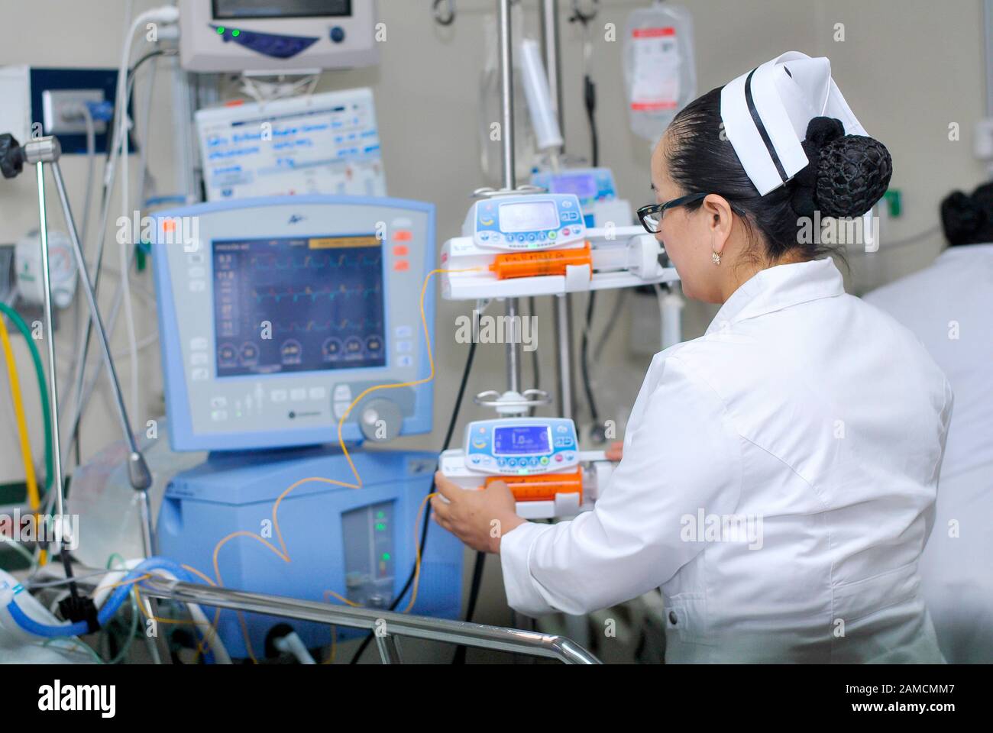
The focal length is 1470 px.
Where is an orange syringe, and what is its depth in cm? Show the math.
Location: (540, 263)
Endpoints: (490, 268), (592, 256)
Apparent span = sqrt((592 - 490)^2 + (268 - 256)^2) = 103 px
Real span: about 13.3 cm
Depth = focal length * real span / apparent span = 1470 * 13.3 / 103 = 189.8 cm
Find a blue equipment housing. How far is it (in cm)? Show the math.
Location: (291, 395)
Endpoints: (283, 200), (323, 644)
Apparent span = sqrt((323 - 283)^2 + (644 - 200)^2) = 446 px
Real span: about 62.1 cm
Depth = focal length * real span / apparent span = 1470 * 62.1 / 446 = 204.7 cm
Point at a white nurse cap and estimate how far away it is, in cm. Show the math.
Location: (781, 115)
Endpoints: (742, 166), (823, 58)
Apparent span = sqrt((823 - 742)^2 + (166 - 58)^2) = 135 px
Real span: about 14.9 cm
Depth = focal length * real span / apparent span = 1470 * 14.9 / 135 = 162.2 cm
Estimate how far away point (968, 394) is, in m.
2.191
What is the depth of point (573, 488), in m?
1.906
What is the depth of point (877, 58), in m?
2.586
